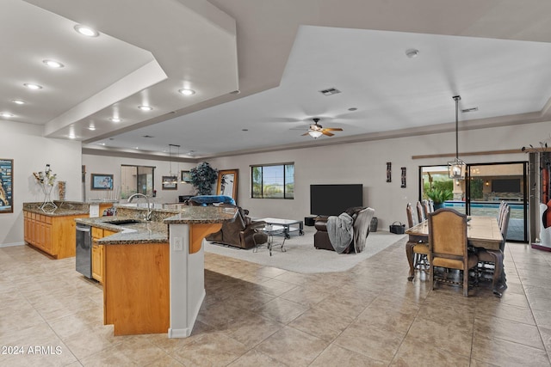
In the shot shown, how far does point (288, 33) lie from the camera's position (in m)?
2.30

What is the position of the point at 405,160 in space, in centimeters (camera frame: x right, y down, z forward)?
(365, -65, 784)

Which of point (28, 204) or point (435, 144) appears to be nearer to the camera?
point (28, 204)

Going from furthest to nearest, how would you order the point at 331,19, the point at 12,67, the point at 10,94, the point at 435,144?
the point at 435,144
the point at 10,94
the point at 12,67
the point at 331,19

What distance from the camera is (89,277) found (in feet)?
12.8

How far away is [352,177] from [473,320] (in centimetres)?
625

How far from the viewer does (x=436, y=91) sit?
15.1 ft

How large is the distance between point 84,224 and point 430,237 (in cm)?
466

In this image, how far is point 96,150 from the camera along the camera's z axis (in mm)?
10273

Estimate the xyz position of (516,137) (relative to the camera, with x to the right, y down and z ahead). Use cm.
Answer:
(547, -104, 633)

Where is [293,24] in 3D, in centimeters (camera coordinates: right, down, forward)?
(14, -124, 217)

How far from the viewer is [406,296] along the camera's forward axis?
3.38 metres

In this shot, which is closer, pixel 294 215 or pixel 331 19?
pixel 331 19

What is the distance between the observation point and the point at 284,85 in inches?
171

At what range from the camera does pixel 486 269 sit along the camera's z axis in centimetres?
425

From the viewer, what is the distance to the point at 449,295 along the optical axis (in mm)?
3439

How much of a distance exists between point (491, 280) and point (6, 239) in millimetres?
9106

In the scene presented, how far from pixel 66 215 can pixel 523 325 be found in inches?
271

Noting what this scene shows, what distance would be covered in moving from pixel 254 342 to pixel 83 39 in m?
3.41

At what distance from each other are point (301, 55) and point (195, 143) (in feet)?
23.5

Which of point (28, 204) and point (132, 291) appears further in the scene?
point (28, 204)

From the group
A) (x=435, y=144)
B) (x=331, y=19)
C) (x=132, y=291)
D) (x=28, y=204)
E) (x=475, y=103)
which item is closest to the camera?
(x=331, y=19)

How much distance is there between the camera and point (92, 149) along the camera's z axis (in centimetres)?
1016
